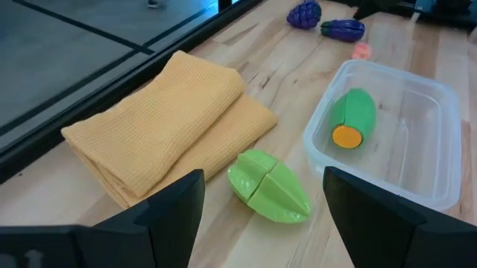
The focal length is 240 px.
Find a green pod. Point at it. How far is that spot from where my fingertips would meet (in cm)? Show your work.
Where the fingertips would meet: at (263, 178), depth ≈ 11.0 cm
Green pod: at (267, 188), depth ≈ 20.1 cm
Ahead = object depth - fingertip depth = 20.1 - 11.0 = 9.1 cm
Right of the fingertips ≈ 1.2 cm
Down from the fingertips ≈ 2.4 cm
Straight-line distance = sqrt(ahead^2 + right^2 + down^2) = sqrt(9.1^2 + 1.2^2 + 2.4^2) = 9.5 cm
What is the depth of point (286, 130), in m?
0.287
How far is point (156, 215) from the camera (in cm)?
6.4
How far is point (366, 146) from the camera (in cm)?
27.2
